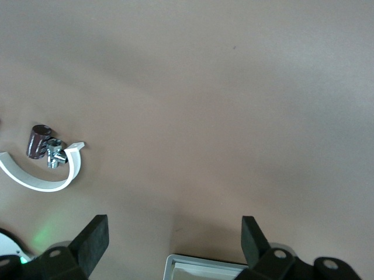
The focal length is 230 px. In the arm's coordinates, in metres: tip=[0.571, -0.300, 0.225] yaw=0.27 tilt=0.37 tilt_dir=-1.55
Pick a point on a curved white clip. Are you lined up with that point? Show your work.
Curved white clip: pixel (41, 181)
Where the gripper would land: (195, 119)
Error right in the picture ≈ -0.319 m
Error up in the picture ≈ -0.142 m
Picture right, in the arm's axes = (cos(yaw), sin(yaw)) = (cos(0.27), sin(0.27)) = (0.964, 0.267)
Picture up, in the arm's axes = (-sin(yaw), cos(yaw)) = (-0.267, 0.964)
Move = error right × picture right + error up × picture up = -0.319 × (0.964, 0.267) + (-0.142) × (-0.267, 0.964) = (-0.270, -0.222) m
Goal = tip + move = (0.571, -0.300) + (-0.270, -0.222) = (0.301, -0.522) m
Length of the move = √((-0.270)² + (-0.222)²) = 0.350 m
Lined up (within 0.02 m)? 0.350 ≥ 0.02, so no
